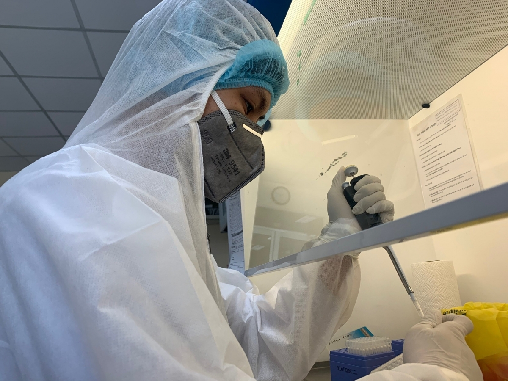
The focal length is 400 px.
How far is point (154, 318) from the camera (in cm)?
55.3
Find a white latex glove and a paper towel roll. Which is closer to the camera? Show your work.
White latex glove: at (362, 197), depth ≈ 76.7 cm
Paper towel roll: at (436, 285), depth ≈ 85.3 cm
Comparison: 76.7 < 85.3
Answer: white latex glove
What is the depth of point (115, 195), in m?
0.64
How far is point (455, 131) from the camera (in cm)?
61.2
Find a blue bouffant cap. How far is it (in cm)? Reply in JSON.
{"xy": [258, 69], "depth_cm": 92.9}
